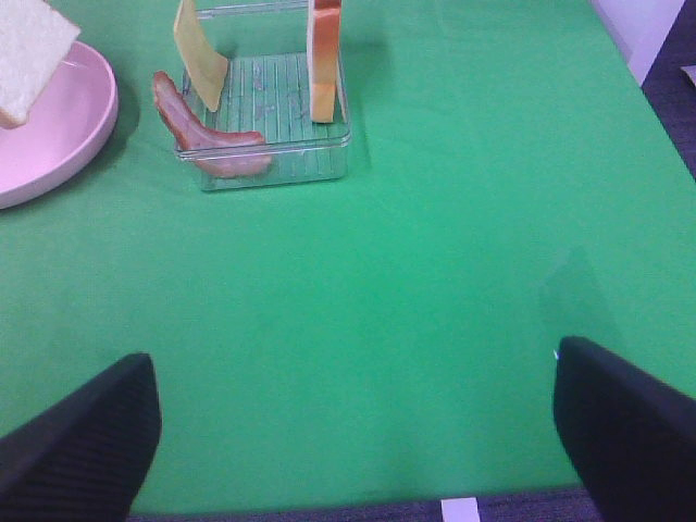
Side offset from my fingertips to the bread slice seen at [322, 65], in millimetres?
left by 13 mm

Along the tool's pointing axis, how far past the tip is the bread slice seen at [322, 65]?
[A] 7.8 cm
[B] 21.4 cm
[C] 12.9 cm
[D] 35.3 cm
[D]

